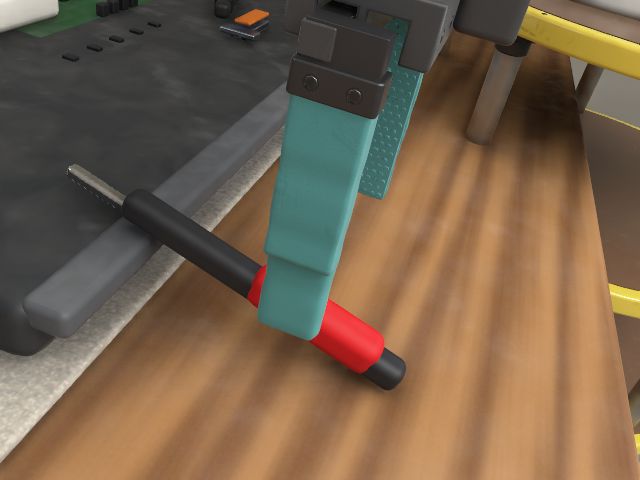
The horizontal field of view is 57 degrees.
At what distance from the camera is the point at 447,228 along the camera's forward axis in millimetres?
482

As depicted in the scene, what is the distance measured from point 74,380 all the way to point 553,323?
0.303 metres

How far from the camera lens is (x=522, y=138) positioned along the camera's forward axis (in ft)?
2.208

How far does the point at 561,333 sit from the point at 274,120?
0.886 ft

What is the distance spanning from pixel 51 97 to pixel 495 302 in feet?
1.169

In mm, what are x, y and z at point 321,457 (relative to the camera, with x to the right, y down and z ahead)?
(1, 105, 286)

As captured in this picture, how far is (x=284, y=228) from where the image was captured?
198 mm

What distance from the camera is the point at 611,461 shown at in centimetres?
31.8

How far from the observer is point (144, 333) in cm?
32.9

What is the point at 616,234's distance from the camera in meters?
0.695

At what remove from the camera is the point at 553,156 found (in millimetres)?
647

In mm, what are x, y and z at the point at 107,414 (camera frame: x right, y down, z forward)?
(-101, 83, 283)

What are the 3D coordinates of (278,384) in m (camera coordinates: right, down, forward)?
(-0.022, 0.077, 0.318)

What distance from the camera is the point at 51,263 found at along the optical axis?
296 millimetres

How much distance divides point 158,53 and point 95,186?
0.273 metres

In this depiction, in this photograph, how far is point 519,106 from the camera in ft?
2.497

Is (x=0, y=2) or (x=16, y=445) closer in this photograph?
(x=16, y=445)

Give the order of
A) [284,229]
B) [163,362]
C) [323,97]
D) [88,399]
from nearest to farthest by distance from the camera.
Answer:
[323,97] < [284,229] < [88,399] < [163,362]

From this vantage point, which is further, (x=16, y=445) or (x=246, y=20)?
(x=246, y=20)

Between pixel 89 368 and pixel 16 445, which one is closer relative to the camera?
pixel 16 445

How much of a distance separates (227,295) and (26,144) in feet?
0.537

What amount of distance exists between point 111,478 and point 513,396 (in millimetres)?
220

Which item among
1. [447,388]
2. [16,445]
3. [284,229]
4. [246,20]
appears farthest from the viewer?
[246,20]
